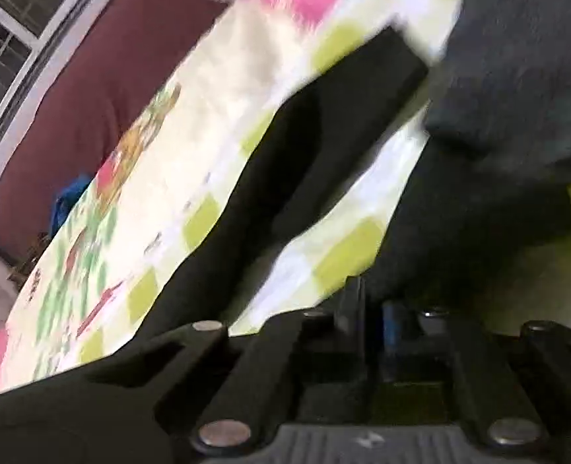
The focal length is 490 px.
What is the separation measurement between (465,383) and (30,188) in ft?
7.341

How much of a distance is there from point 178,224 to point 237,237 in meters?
0.203

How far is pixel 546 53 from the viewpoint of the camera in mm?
163

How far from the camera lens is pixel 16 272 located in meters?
1.967

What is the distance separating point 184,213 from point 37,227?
5.863 ft

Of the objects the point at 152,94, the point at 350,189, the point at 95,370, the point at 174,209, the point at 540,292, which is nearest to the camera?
the point at 95,370

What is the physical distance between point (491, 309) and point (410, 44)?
9.37 inches

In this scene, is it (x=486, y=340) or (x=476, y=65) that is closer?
(x=486, y=340)

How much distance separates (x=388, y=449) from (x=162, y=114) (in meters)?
0.866

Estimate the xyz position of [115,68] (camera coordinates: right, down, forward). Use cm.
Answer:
(-69.3, -61.8, 181.0)

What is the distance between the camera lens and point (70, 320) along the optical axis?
2.200ft

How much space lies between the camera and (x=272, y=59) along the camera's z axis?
54.8 centimetres

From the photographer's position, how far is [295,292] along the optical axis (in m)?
0.321

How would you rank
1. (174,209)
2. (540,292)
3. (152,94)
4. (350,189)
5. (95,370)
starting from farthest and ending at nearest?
(152,94), (174,209), (350,189), (540,292), (95,370)

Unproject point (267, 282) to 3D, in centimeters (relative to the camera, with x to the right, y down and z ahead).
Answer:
(-1.4, 3.6, 35.3)

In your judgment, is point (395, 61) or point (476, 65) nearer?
point (476, 65)

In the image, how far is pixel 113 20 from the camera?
1739 millimetres

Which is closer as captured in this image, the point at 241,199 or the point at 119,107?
the point at 241,199

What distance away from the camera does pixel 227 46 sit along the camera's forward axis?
737mm

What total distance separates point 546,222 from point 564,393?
0.409 feet

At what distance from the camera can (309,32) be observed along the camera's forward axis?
0.493 meters

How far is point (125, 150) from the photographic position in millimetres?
964

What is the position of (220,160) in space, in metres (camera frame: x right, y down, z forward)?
(-0.070, -0.075, 0.527)
